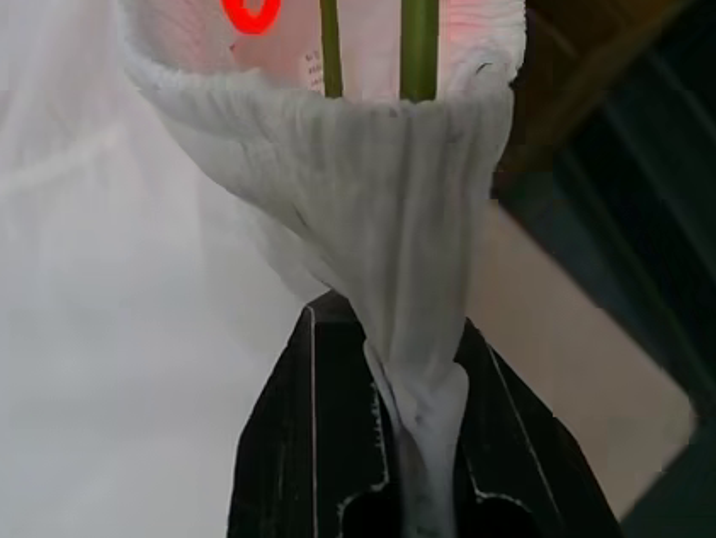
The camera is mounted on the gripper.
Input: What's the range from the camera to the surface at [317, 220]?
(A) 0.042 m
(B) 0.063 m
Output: (B) 0.063 m
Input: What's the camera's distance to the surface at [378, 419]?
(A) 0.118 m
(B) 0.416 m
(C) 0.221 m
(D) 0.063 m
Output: (D) 0.063 m
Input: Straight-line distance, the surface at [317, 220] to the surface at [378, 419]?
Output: 0.019 m
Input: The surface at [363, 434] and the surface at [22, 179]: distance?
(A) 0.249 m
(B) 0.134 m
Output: (A) 0.249 m
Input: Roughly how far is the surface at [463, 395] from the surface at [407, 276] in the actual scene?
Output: 0.013 m
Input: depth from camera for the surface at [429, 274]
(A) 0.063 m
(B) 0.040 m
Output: (A) 0.063 m
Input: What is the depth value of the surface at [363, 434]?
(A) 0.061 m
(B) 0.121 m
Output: (A) 0.061 m
